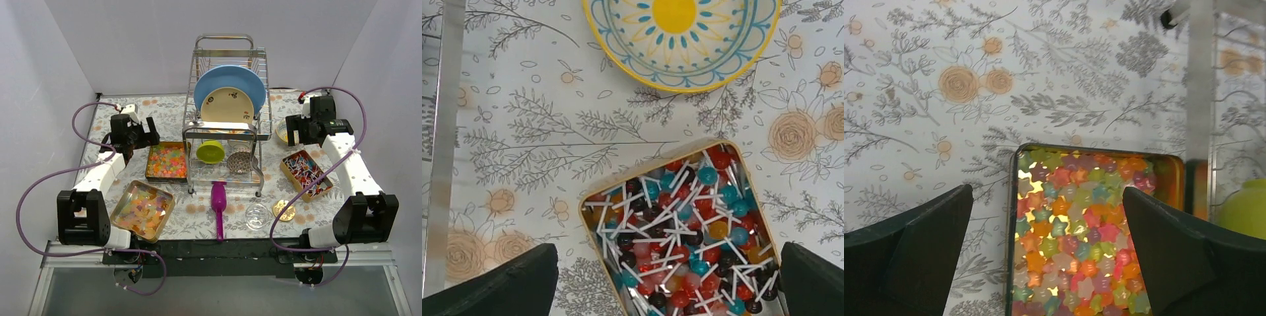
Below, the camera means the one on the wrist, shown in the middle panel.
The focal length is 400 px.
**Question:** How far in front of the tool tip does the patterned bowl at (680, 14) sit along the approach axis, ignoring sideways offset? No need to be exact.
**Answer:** ~20 cm

